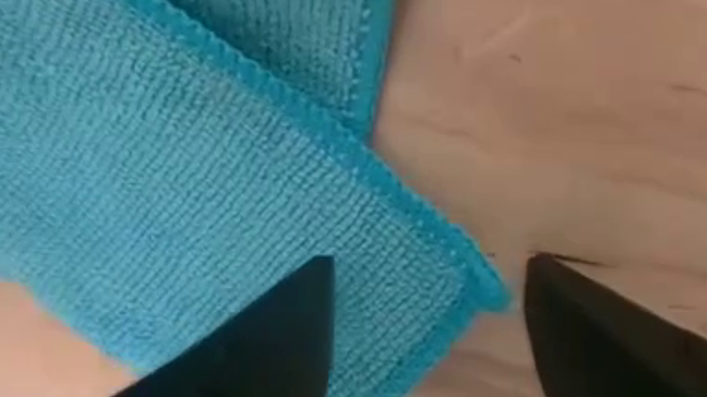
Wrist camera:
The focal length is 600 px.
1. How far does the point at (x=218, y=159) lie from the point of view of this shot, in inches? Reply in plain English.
In this image, the depth of the point at (x=218, y=159) is roughly 4.9 in.
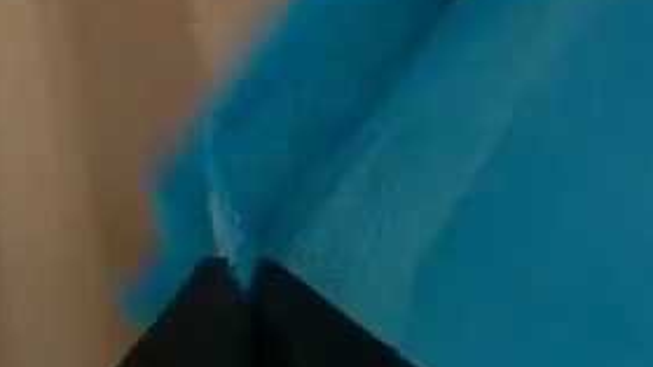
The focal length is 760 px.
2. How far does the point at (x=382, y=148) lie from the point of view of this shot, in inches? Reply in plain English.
In this image, the depth of the point at (x=382, y=148) is roughly 5.8 in.
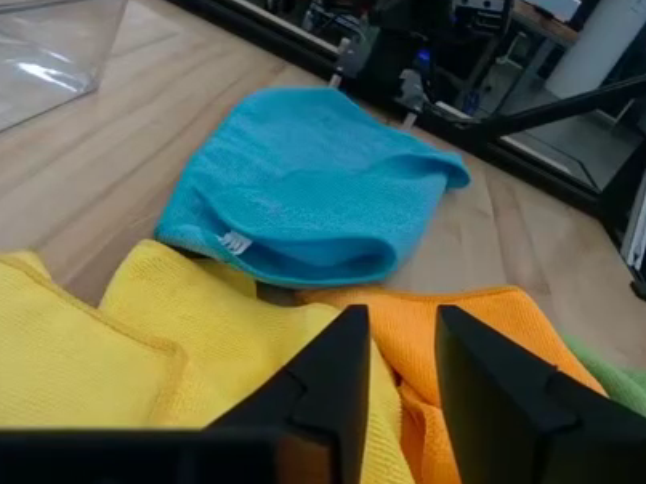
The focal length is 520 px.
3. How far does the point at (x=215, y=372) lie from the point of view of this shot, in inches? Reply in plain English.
In this image, the depth of the point at (x=215, y=372) is roughly 9.4 in.
